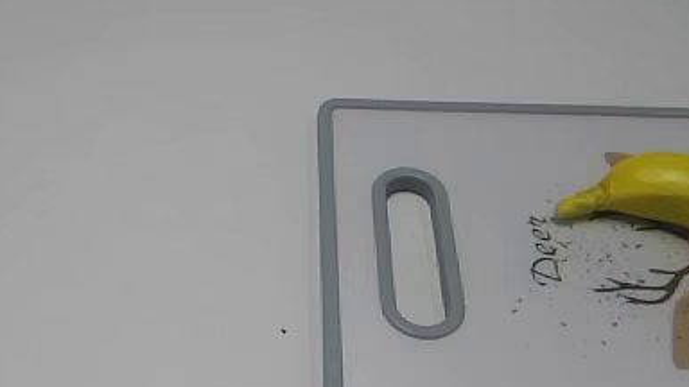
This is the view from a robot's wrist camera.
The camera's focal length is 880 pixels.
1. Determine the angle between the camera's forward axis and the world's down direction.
Approx. 45°.
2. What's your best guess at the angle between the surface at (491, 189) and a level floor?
Approx. 0°.
